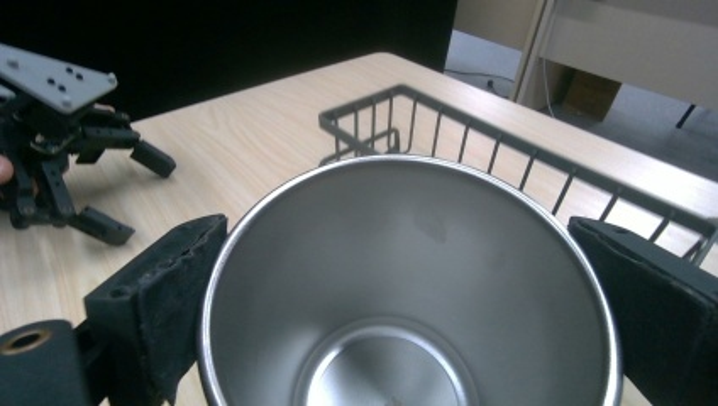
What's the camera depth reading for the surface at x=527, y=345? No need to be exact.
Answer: 85 millimeters
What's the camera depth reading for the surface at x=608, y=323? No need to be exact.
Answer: 69 millimeters
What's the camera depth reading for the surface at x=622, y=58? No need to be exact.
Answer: 1339 millimeters
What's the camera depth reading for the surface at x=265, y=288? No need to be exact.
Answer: 86 millimeters
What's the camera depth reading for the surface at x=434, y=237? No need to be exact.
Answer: 99 millimeters
